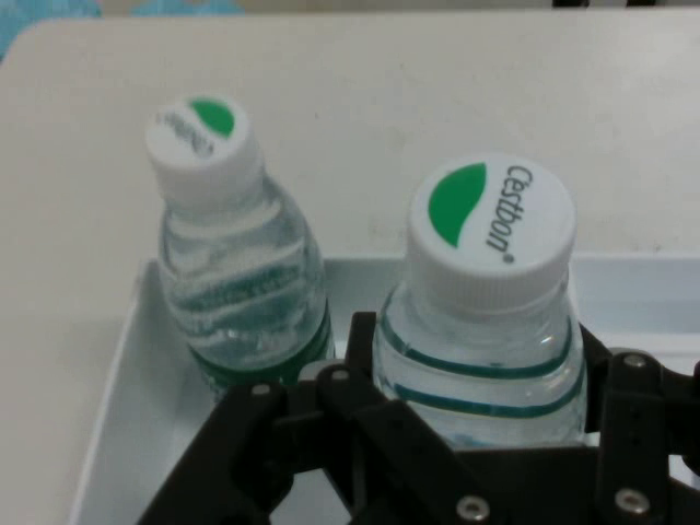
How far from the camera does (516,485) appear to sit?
109mm

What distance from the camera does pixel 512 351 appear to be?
154mm

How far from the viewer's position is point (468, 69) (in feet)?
1.622

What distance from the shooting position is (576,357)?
0.520 ft

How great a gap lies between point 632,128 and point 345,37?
22.5 cm

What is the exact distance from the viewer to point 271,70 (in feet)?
1.664

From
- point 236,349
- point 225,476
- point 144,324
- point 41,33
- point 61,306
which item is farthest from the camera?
point 41,33

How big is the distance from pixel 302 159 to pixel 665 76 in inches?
10.57

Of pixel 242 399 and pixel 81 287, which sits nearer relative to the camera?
pixel 242 399

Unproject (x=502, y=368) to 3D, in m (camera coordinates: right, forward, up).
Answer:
(0.036, 0.156, -0.025)

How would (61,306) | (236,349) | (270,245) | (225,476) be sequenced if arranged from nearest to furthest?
1. (225,476)
2. (270,245)
3. (236,349)
4. (61,306)

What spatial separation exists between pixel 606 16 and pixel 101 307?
1.414 feet

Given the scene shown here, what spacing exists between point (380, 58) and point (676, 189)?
23.0 cm

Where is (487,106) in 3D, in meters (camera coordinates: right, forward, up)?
(0.097, 0.470, 0.110)

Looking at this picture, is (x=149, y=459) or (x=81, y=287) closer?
(x=149, y=459)

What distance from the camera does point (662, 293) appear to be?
310 mm

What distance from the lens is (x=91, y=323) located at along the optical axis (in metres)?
0.384

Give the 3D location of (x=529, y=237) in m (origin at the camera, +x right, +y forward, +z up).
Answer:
(0.037, 0.139, 0.005)

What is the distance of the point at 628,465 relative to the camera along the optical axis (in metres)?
0.103

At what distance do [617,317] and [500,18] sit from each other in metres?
0.299

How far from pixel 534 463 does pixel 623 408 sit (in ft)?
0.067

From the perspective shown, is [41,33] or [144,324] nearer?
[144,324]

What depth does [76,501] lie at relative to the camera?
24.6cm
